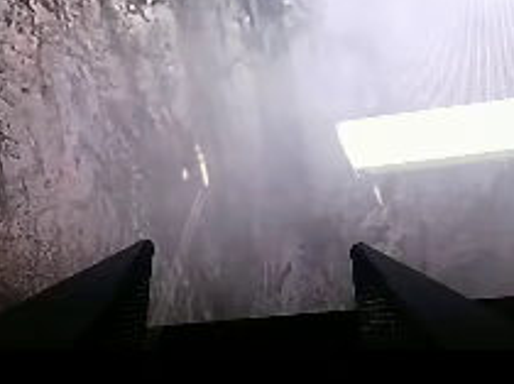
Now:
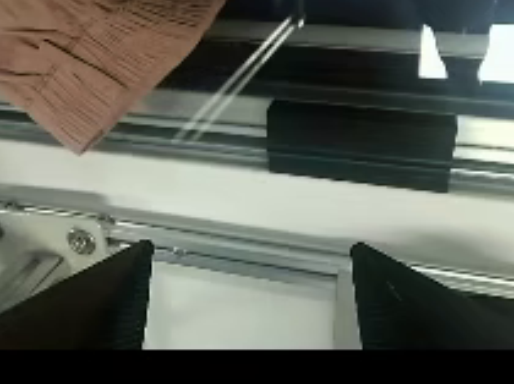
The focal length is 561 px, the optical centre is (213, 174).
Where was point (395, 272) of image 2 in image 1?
on the gripper
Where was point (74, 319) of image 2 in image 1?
on the gripper
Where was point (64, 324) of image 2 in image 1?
on the gripper
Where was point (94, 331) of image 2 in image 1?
on the gripper
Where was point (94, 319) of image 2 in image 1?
on the gripper
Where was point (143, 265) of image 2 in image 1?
on the gripper
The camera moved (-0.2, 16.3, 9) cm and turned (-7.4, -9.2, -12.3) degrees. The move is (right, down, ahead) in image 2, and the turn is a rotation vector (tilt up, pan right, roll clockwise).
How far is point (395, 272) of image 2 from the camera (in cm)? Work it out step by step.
Same point in image 1: it moves with the camera, so can't triangulate
Estimated depth ≈ 14.0 cm
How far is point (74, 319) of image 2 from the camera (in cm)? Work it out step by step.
Same point in image 1: it moves with the camera, so can't triangulate
Estimated depth ≈ 11.1 cm
